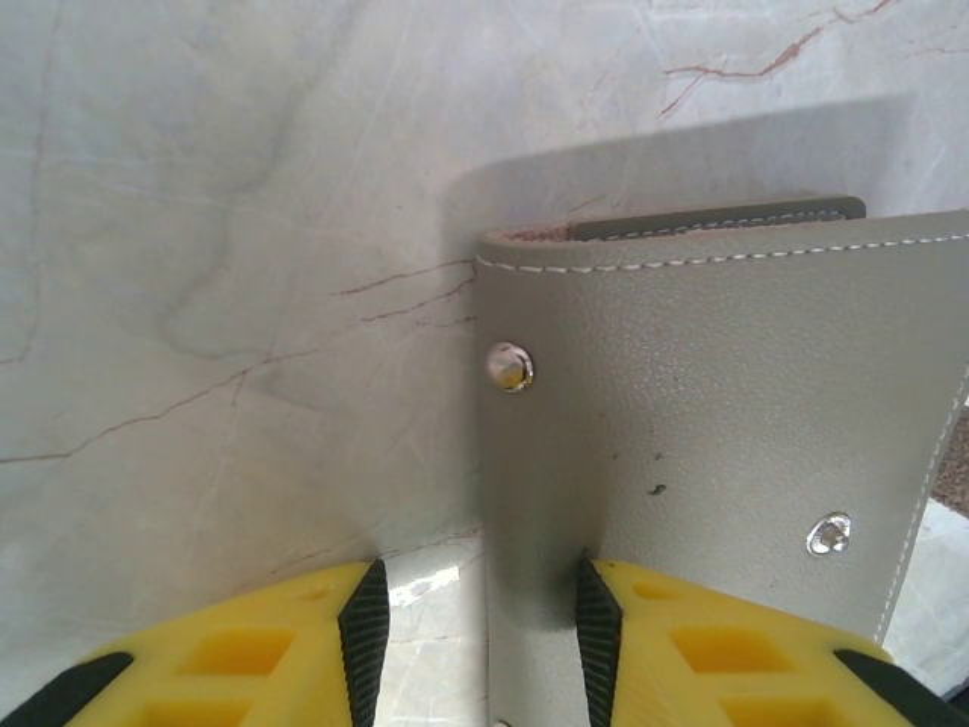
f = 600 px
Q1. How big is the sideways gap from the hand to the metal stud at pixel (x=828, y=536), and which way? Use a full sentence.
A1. The lateral shift required before the jaws line up with the metal stud at pixel (x=828, y=536) is 6.2 cm right.

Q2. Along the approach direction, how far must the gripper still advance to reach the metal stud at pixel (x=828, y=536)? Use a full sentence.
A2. Measured along the approach axis, the fingertips are short of the metal stud at pixel (x=828, y=536) by 1.3 cm.

